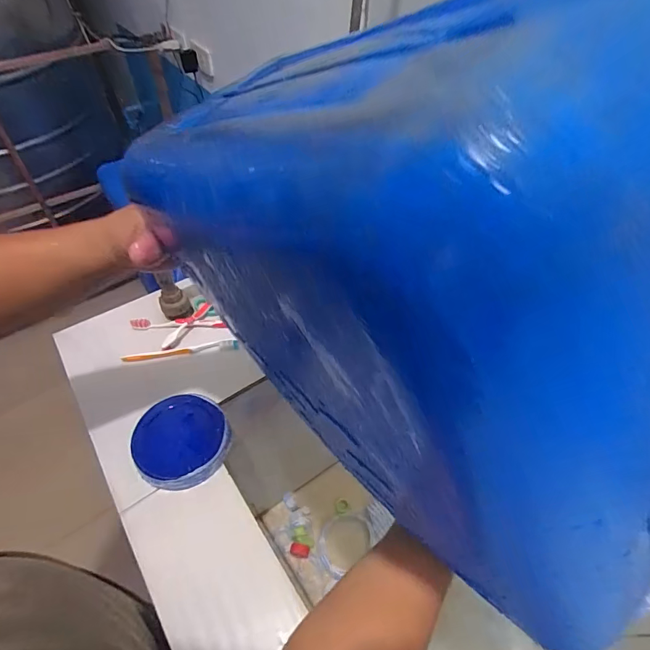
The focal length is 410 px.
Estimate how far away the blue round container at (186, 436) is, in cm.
53.7
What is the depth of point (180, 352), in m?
0.636
